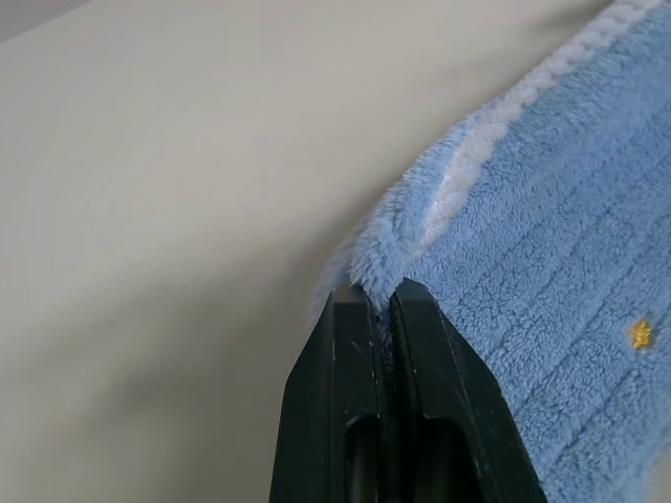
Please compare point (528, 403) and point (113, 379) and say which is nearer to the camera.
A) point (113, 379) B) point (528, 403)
B
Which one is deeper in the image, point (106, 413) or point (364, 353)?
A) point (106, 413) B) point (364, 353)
A
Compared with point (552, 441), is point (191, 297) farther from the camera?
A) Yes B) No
A
